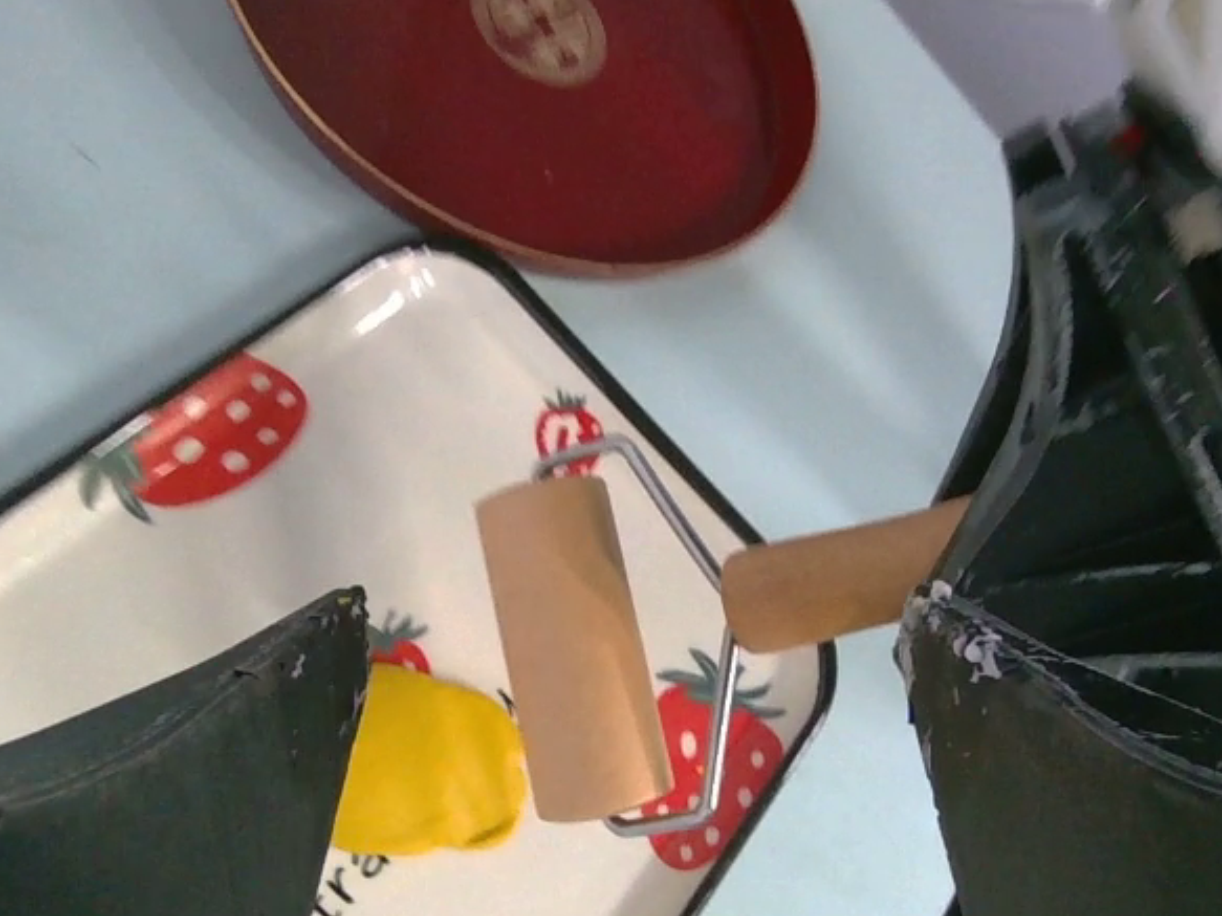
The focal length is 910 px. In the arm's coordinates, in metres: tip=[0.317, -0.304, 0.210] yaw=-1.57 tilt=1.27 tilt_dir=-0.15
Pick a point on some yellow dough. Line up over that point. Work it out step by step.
Yellow dough: pixel (437, 776)
Spot straight below the gripper: (402, 730)
Gap right in the image ≈ 0.013 m
Gap up in the image ≈ -0.015 m
Image right, in the arm's axes = (cos(yaw), sin(yaw)) = (cos(-1.57), sin(-1.57)) = (0.001, -1.000)
Image up, in the arm's axes = (-sin(yaw), cos(yaw)) = (1.000, 0.001)
Move = gap right × image right + gap up × image up = 0.013 × (0.001, -1.000) + (-0.015) × (1.000, 0.001) = (-0.015, -0.013) m
Target = tip + move = (0.317, -0.304) + (-0.015, -0.013) = (0.302, -0.317) m
Length of the move = √((-0.015)² + (-0.013)²) = 0.01985 m
Lined up before moving (within 0.02 m)? 0.01985 < 0.02, so yes
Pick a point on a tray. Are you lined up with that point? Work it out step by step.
Tray: pixel (418, 380)
Spot straight below the gripper: (402, 730)
Gap right in the image ≈ -0.005 m
Gap up in the image ≈ 0.136 m
Image right, in the arm's axes = (cos(yaw), sin(yaw)) = (cos(-1.57), sin(-1.57)) = (0.001, -1.000)
Image up, in the arm's axes = (-sin(yaw), cos(yaw)) = (1.000, 0.001)
Move = gap right × image right + gap up × image up = -0.005 × (0.001, -1.000) + 0.136 × (1.000, 0.001) = (0.136, 0.005) m
Target = tip + move = (0.317, -0.304) + (0.136, 0.005) = (0.453, -0.299) m
Length of the move = √(0.136² + 0.005²) = 0.136 m
Lined up (within 0.02 m)? 0.136 ≥ 0.02, so no
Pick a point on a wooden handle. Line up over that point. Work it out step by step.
Wooden handle: pixel (818, 587)
Spot straight below the gripper: (402, 730)
Gap right in the image ≈ 0.072 m
Gap up in the image ≈ 0.023 m
Image right, in the arm's axes = (cos(yaw), sin(yaw)) = (cos(-1.57), sin(-1.57)) = (0.001, -1.000)
Image up, in the arm's axes = (-sin(yaw), cos(yaw)) = (1.000, 0.001)
Move = gap right × image right + gap up × image up = 0.072 × (0.001, -1.000) + 0.023 × (1.000, 0.001) = (0.023, -0.072) m
Target = tip + move = (0.317, -0.304) + (0.023, -0.072) = (0.340, -0.376) m
Length of the move = √(0.023² + (-0.072)²) = 0.076 m
Lined up before moving (within 0.02 m)? 0.076 ≥ 0.02, so no
